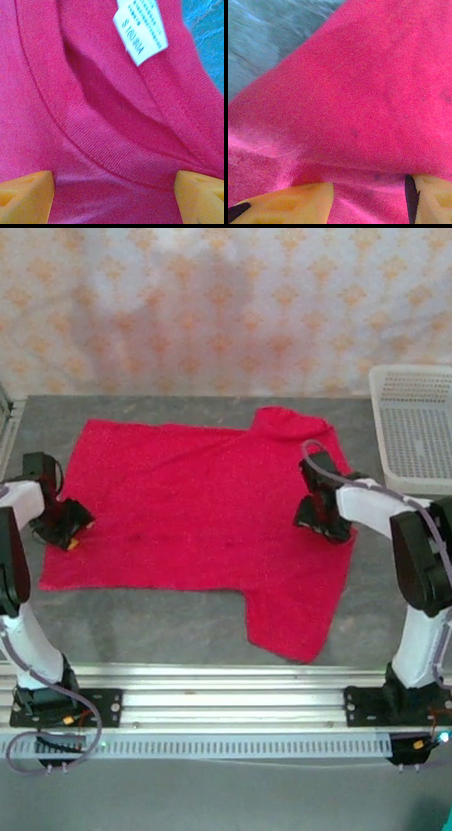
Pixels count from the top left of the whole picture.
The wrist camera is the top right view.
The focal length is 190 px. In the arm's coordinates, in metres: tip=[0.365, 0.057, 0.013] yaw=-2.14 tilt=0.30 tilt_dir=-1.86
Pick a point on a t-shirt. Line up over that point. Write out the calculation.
T-shirt: at (395, 91)
Going straight down, the gripper lands at: (366, 181)
Offset right in the picture ≈ 0.014 m
Offset up in the picture ≈ 0.043 m
Picture right, in the arm's axes = (cos(yaw), sin(yaw)) = (cos(-2.14), sin(-2.14)) = (-0.539, -0.842)
Picture up, in the arm's axes = (-sin(yaw), cos(yaw)) = (0.842, -0.539)
Move = offset right × picture right + offset up × picture up = 0.014 × (-0.539, -0.842) + 0.043 × (0.842, -0.539) = (0.029, -0.035) m
Goal = tip + move = (0.365, 0.057) + (0.029, -0.035) = (0.394, 0.022) m
Distance to move = √(0.029² + (-0.035)²) = 0.045 m
Lined up to begin with (within 0.02 m)? 0.045 ≥ 0.02, so no
